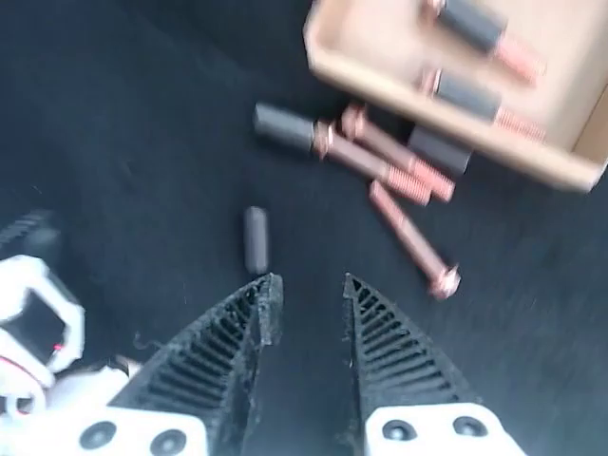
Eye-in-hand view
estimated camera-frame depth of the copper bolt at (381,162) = 10 inches.
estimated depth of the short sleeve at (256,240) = 10 inches.
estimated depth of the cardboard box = 10 inches.
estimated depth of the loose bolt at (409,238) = 10 inches.
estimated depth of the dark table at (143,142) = 11 inches.
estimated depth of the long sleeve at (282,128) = 10 inches.
